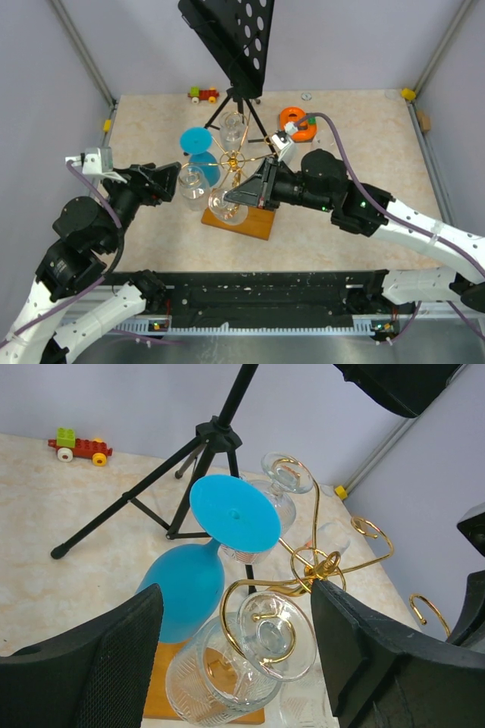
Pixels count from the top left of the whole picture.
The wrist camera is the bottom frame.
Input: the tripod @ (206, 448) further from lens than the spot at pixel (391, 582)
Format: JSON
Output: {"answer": false}
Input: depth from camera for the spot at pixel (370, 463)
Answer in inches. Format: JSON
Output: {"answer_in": 40.6}
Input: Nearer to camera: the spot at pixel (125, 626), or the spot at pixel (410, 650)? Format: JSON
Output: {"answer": "spot at pixel (410, 650)"}
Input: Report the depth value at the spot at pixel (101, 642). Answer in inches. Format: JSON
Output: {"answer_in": 3.2}
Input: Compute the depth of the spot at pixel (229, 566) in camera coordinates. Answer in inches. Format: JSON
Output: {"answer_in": 26.7}
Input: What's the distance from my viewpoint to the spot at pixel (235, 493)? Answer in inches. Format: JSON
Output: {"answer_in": 10.2}
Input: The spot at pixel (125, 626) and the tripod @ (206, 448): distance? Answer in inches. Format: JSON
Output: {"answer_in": 16.4}
